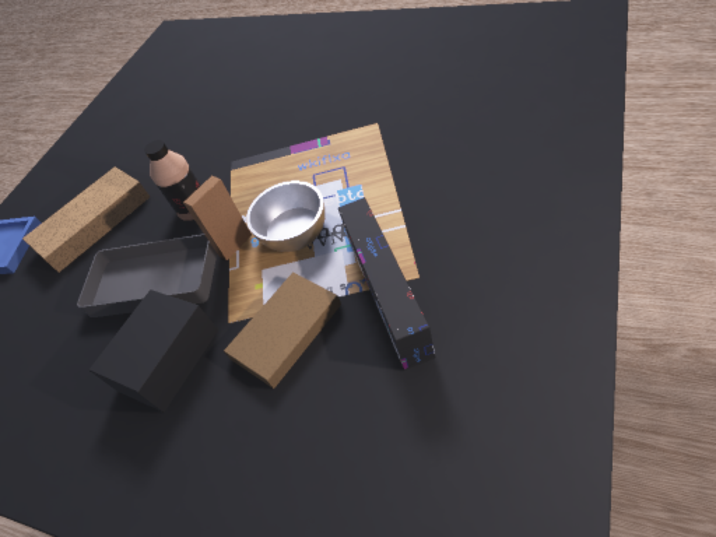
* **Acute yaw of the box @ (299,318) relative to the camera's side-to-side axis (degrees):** 54
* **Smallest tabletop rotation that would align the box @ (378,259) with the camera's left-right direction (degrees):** 72
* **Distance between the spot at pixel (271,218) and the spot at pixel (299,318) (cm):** 20.1
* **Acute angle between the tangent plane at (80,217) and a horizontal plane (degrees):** 1
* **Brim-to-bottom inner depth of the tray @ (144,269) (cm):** 2.6
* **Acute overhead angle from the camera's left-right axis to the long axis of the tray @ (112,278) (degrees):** 1
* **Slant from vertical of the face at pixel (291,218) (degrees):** 90
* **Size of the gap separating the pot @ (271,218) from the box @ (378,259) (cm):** 3.5
